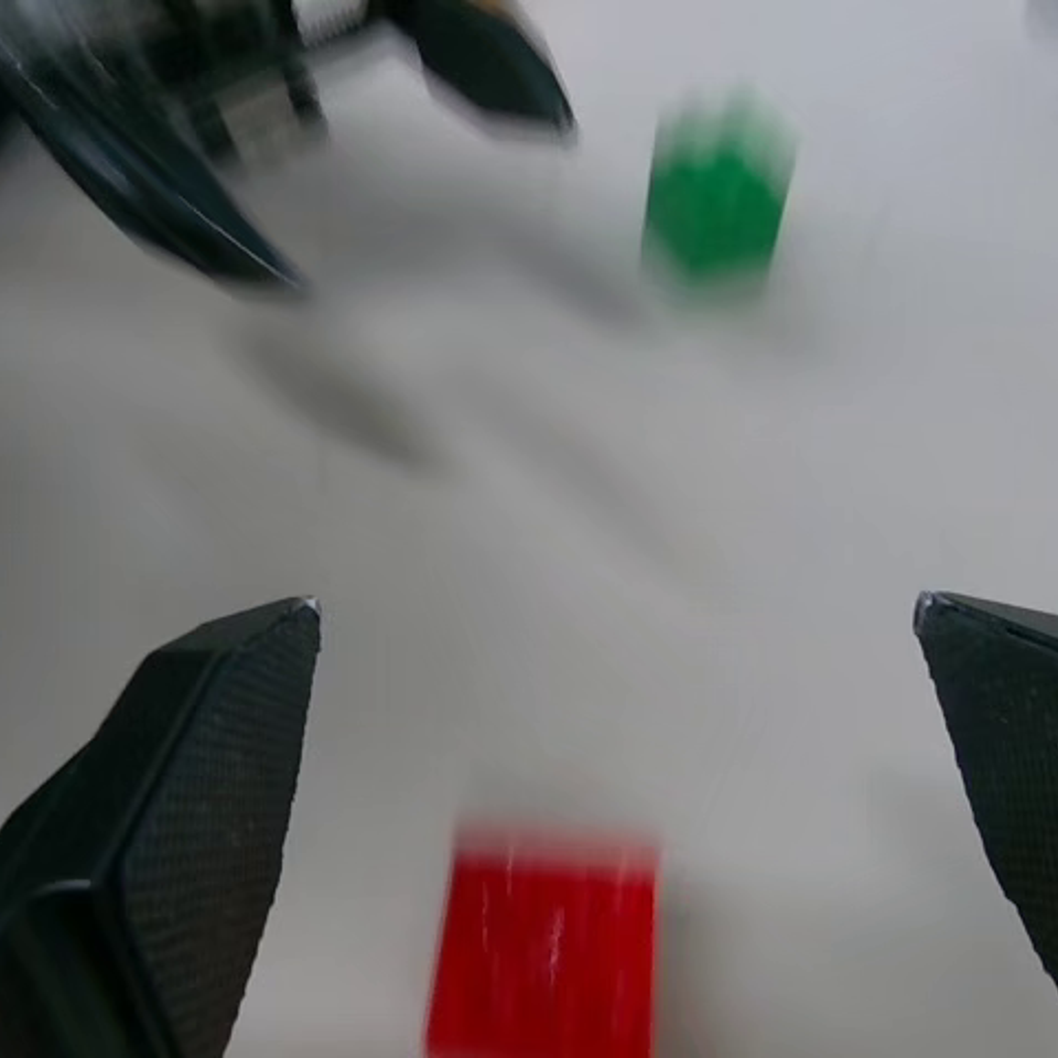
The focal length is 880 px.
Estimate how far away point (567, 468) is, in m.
0.236
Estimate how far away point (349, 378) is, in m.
0.253
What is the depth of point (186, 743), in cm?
6.7
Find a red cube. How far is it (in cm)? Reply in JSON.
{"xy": [543, 966], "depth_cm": 12.9}
